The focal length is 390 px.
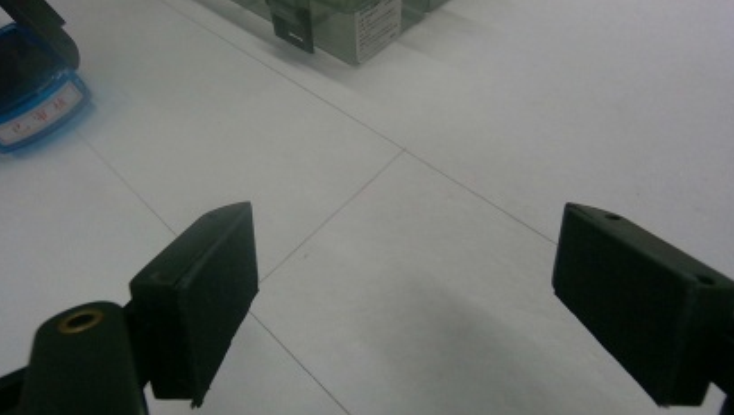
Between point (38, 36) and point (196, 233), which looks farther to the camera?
point (38, 36)

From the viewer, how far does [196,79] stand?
209mm

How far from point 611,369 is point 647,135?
11.4 cm

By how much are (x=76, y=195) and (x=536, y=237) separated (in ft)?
0.644

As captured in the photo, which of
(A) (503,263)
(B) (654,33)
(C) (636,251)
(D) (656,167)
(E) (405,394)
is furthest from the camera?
(B) (654,33)

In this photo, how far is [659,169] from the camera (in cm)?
16.9

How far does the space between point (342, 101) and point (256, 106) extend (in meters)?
0.044

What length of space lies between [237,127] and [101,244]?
0.252ft

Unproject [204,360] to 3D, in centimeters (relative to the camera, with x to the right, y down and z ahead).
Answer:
(-2.9, 2.7, 6.8)

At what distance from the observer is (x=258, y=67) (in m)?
0.213

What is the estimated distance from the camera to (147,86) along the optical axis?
208 millimetres

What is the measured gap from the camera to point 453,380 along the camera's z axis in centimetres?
12.6

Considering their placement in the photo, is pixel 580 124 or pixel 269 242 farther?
pixel 580 124

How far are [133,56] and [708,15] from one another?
0.336 metres

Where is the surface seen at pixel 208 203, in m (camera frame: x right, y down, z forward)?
(-0.068, -0.002, 0.166)

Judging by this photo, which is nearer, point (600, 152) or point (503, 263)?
point (503, 263)

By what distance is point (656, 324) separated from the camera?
68 millimetres

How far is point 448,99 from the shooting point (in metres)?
0.196

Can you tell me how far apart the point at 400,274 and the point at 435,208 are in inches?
1.31

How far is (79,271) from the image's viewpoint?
0.151 metres

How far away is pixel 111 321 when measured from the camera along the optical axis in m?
0.060

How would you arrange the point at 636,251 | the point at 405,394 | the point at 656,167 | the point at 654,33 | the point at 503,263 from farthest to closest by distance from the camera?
the point at 654,33, the point at 656,167, the point at 503,263, the point at 405,394, the point at 636,251

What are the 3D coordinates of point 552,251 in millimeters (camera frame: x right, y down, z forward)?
(71, 17, 150)
